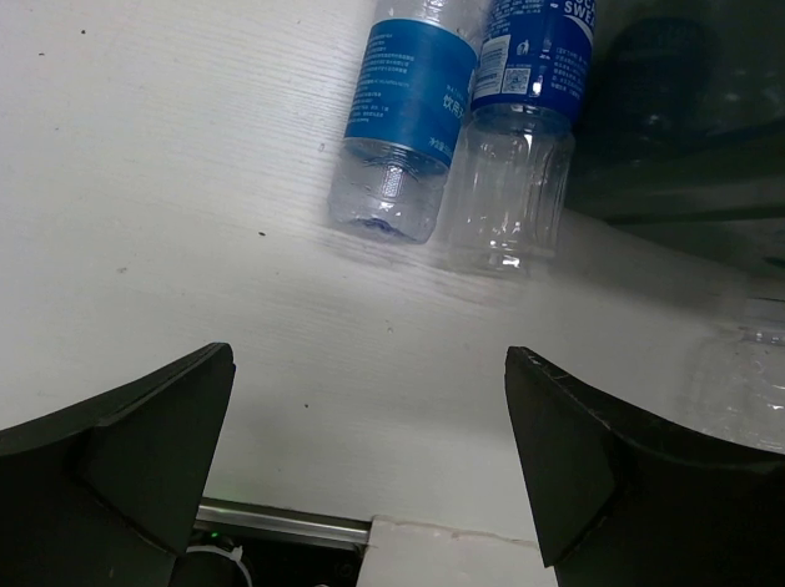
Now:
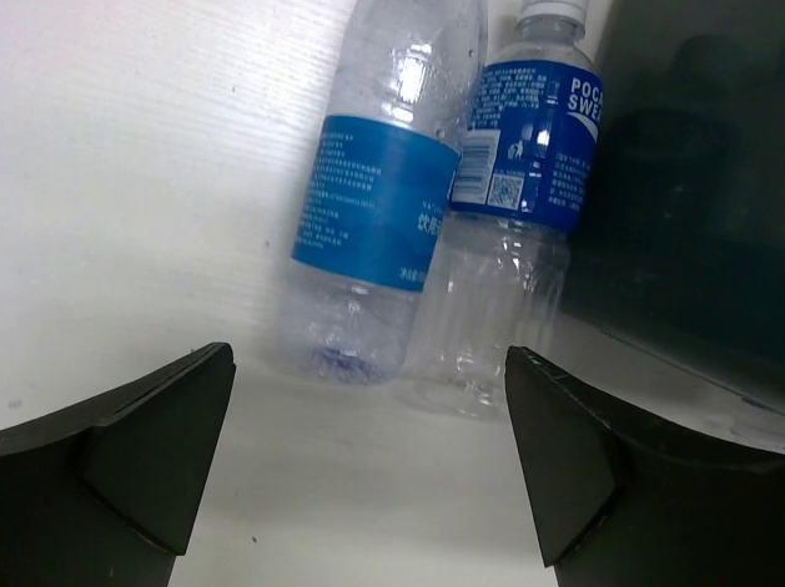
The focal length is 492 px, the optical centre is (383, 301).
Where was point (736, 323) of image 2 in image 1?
[698, 133]
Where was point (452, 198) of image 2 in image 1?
[474, 96]
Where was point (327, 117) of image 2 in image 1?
[372, 28]
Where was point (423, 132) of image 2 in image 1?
[447, 28]
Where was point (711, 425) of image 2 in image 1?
[726, 331]
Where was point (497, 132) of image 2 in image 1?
[508, 37]
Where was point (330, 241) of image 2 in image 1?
[374, 115]
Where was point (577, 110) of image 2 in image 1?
[572, 13]
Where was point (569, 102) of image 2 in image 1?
[565, 7]
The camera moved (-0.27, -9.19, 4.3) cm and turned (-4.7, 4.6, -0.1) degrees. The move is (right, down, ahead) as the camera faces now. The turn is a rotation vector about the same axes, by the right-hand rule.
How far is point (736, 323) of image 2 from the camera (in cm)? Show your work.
Same point in image 1: (698, 133)
Lens distortion: small
Corrected for the turn = (698, 133) rotated by (4.7, -4.6, 0.1) degrees = (654, 96)
Parallax in y = 96 - 323 = -227 px
Pixels from centre = 96 - 301 = -205 px
Depth = (focal length · move down - pixels from centre · move ahead) / parallax = (492 · (-9.19) - (-205) · 4.3) / (-227) = (-4521.48 - (-881.5)) / (-227) = -3639.98 / (-227) = 16.0 cm
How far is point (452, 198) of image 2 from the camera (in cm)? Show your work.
Same point in image 1: (474, 96)
Lens distortion: small
Corrected for the turn = (474, 96) rotated by (4.7, -4.6, 0.1) degrees = (437, 50)
Parallax in y = 50 - 198 = -148 px
Pixels from centre = 50 - 301 = -251 px
Depth = (focal length · move down - pixels from centre · move ahead) / parallax = (492 · (-9.19) - (-251) · 4.3) / (-148) = (-4521.48 - (-1079.3)) / (-148) = -3442.18 / (-148) = 23.3 cm
